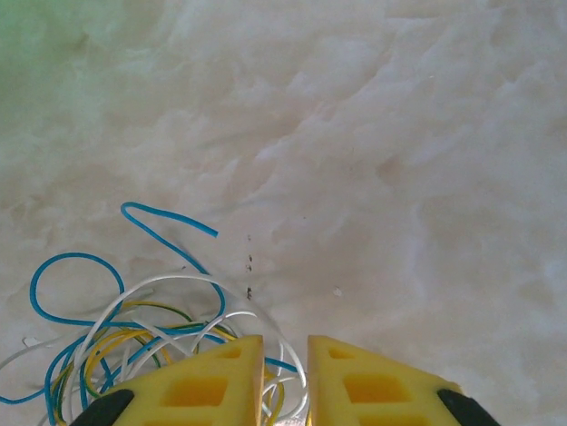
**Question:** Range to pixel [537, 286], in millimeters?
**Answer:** 144 millimeters

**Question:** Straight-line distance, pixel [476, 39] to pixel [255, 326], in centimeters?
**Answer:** 15.9 centimeters

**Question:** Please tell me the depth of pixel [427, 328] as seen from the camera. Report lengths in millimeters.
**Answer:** 150 millimeters

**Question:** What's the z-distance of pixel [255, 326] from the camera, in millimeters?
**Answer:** 160 millimeters

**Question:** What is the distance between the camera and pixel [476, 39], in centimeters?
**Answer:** 15.4 centimeters

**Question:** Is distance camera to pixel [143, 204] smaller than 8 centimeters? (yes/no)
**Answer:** no

